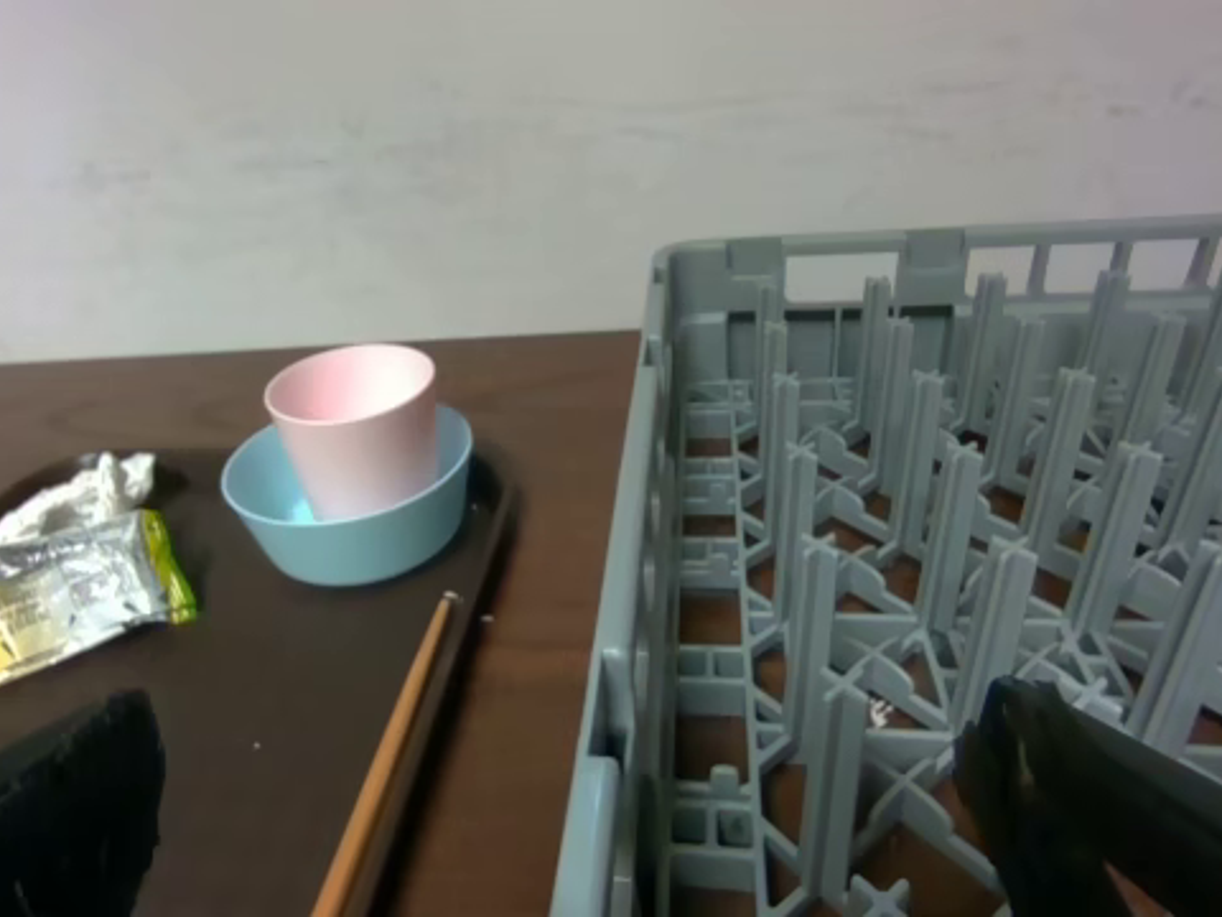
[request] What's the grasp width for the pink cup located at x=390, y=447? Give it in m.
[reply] 0.065 meters
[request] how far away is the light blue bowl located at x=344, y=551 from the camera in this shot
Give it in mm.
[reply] 360 millimeters
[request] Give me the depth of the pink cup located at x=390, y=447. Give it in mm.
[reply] 353 millimeters
